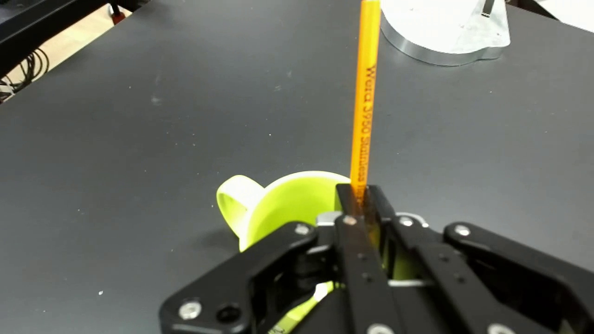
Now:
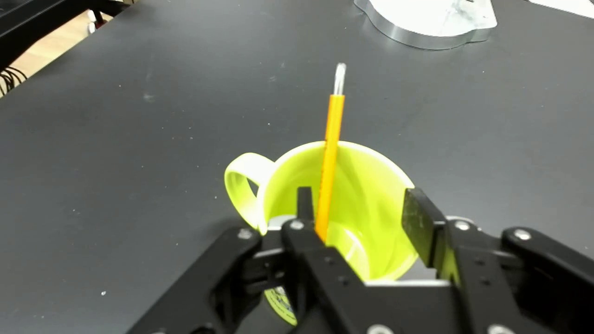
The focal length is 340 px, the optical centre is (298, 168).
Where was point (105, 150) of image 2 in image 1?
[110, 153]
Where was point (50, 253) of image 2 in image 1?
[53, 252]
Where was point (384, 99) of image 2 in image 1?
[387, 116]
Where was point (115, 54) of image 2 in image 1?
[127, 54]
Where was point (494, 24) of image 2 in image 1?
[508, 42]
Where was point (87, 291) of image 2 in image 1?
[85, 291]
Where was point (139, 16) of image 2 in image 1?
[154, 15]
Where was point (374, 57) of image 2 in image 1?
[382, 70]
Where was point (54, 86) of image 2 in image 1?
[66, 84]
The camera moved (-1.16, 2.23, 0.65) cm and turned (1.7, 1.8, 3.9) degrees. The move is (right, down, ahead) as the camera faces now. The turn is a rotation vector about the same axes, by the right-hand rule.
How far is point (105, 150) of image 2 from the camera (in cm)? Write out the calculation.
Same point in image 1: (110, 153)
Lens distortion: small
With the camera's turn undone = (110, 153) rotated by (-1.7, -1.8, -3.9) degrees = (96, 176)
Shift in y = 176 − 150 = 26 px
Pixels from centre = 176 − 168 = 8 px
Depth = (focal length × move down − pixels from centre × move ahead) ÷ shift = (340 × 2.23 − 8 × 0.65) ÷ 26 = (758.2 − 5.2) ÷ 26 = 753 ÷ 26 = 29.0 cm
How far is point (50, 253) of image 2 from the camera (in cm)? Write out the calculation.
Same point in image 1: (53, 252)
Lens distortion: small
With the camera's turn undone = (53, 252) rotated by (-1.7, -1.8, -3.9) degrees = (41, 282)
Shift in y = 282 − 253 = 29 px
Pixels from centre = 282 − 168 = 114 px
Depth = (focal length × move down − pixels from centre × move ahead) ÷ shift = (340 × 2.23 − 114 × 0.65) ÷ 29 = (758.2 − 74.1) ÷ 29 = 684.1 ÷ 29 = 23.6 cm
